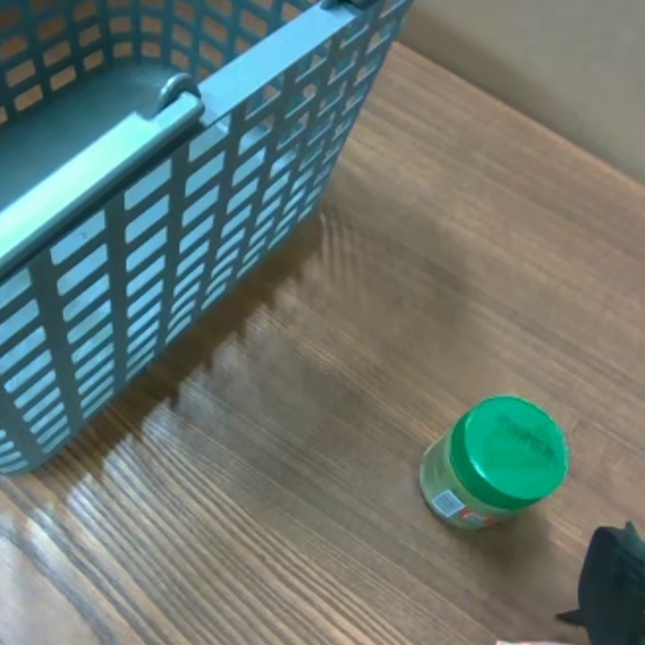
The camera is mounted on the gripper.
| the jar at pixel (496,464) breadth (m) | 0.063 |
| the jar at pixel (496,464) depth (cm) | 37.5 |
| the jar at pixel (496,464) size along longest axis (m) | 0.096 |
